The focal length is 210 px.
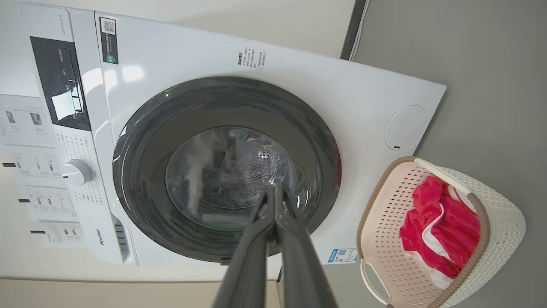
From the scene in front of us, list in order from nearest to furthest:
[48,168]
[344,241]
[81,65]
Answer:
[81,65] < [48,168] < [344,241]

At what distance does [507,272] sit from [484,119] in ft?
0.893

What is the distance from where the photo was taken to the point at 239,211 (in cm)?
56.9

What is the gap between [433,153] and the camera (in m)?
0.496

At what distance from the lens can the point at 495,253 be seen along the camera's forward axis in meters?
0.289

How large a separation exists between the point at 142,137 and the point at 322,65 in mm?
365

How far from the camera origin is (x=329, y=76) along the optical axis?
1.359 feet

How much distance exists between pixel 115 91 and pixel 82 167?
0.188 metres

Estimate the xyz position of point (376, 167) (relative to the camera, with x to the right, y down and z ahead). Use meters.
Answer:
(0.259, 0.032, 0.533)

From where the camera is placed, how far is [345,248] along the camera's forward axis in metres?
0.669

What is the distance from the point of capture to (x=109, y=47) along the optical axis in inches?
13.66

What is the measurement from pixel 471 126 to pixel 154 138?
626 mm

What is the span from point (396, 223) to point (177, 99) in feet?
1.856

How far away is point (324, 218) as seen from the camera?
550 millimetres

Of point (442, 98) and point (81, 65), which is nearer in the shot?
point (81, 65)

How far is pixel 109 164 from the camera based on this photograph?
43.9 cm

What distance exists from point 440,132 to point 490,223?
261 mm

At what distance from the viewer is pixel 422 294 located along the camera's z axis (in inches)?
17.14

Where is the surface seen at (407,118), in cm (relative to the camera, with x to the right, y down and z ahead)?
(30.8, -8.4, 48.3)

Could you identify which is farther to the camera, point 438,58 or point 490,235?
point 438,58

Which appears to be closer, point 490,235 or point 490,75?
point 490,235

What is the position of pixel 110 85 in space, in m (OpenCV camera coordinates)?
(-0.294, -0.125, 0.372)

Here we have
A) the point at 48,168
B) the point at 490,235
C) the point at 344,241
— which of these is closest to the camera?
the point at 490,235
